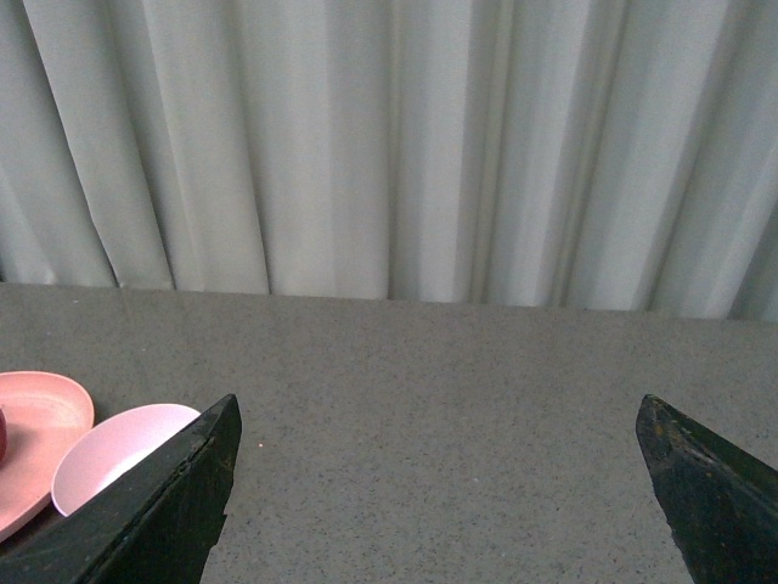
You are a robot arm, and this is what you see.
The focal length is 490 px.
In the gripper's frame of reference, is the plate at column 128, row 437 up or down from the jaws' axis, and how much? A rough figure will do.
Down: 26 centimetres.
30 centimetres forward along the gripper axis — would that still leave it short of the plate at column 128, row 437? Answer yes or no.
No.
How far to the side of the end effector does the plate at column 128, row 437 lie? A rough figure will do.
Left: 24 centimetres.
